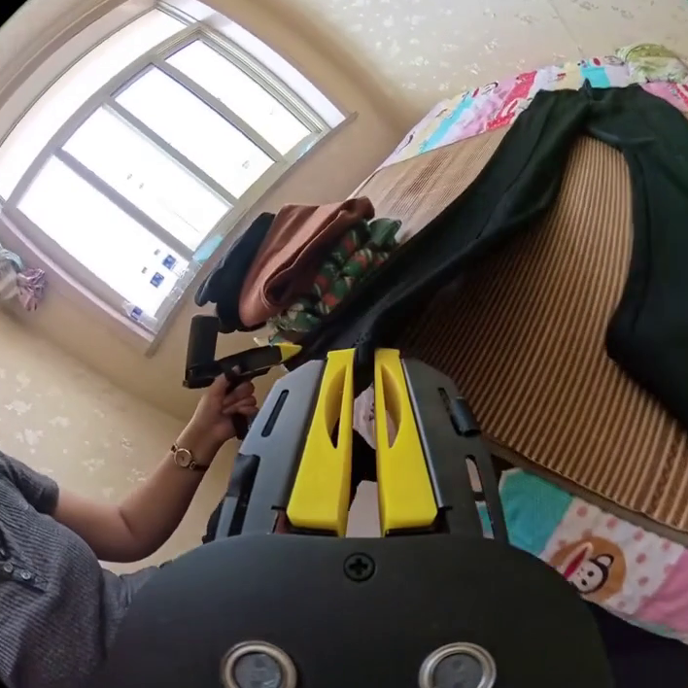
### Please tell me the depth of the surface at (x=486, y=280) as seen from the camera. Use millimetres.
319 millimeters

### In terms of depth, which comes first from the camera: the surface at (x=279, y=236) or the surface at (x=533, y=447)?
The surface at (x=533, y=447)

### Does the camera see the surface at (x=529, y=247) from a shorter distance than the surface at (x=588, y=280)?
No

### From the camera, how far is the surface at (x=158, y=190), in millimetres?
1258 millimeters

### Along the viewing direction, how far away is the surface at (x=568, y=346), in millimetres?
205 millimeters

